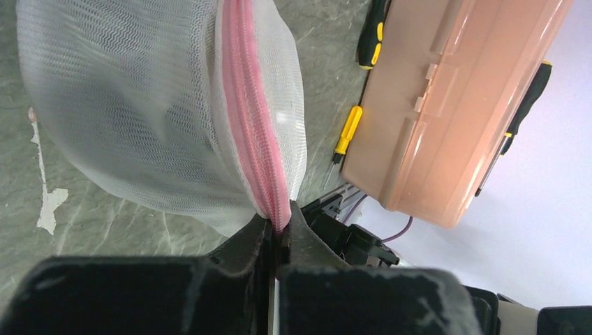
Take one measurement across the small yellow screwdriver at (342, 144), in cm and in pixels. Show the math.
True size ~ 15.1 cm
Opposite edges: (323, 188), (359, 106)
Apparent size = sqrt((359 - 323)**2 + (188 - 106)**2) = 90 px
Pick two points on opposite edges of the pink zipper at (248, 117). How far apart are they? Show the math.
True size ~ 1.5 cm
Opposite edges: (229, 121), (270, 113)
Apparent size = sqrt((270 - 229)**2 + (121 - 113)**2) = 42 px
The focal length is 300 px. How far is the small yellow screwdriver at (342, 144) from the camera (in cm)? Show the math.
Distance = focal length * true size / apparent size = 300 * 15.1 / 90 = 50.3 cm
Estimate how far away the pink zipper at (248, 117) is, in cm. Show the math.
Distance = focal length * true size / apparent size = 300 * 1.5 / 42 = 10.7 cm
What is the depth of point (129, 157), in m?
0.14
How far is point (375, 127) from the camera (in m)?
0.49
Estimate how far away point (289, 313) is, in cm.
3.1
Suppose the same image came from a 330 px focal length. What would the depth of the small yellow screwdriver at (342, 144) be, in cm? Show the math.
Distance = focal length * true size / apparent size = 330 * 15.1 / 90 = 55.4 cm
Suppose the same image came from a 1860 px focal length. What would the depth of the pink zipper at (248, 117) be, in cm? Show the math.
Distance = focal length * true size / apparent size = 1860 * 1.5 / 42 = 66.4 cm
